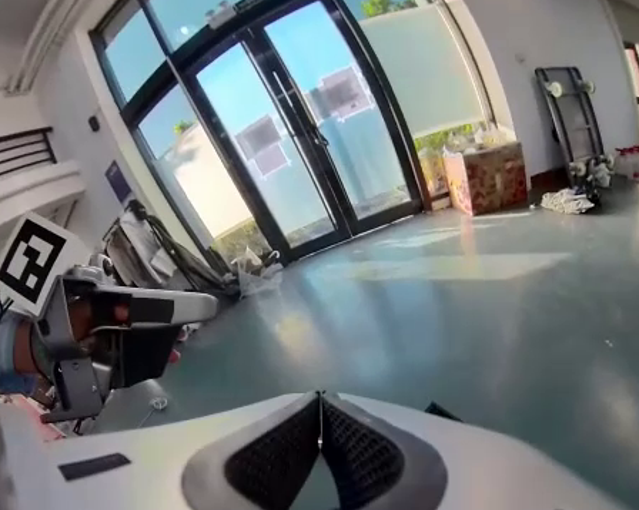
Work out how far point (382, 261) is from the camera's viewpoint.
1.58m
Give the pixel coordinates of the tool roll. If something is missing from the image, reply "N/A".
N/A
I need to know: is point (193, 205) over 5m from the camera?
no
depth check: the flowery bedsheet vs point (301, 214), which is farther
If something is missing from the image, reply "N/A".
N/A
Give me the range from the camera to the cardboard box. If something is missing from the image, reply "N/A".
1.45m
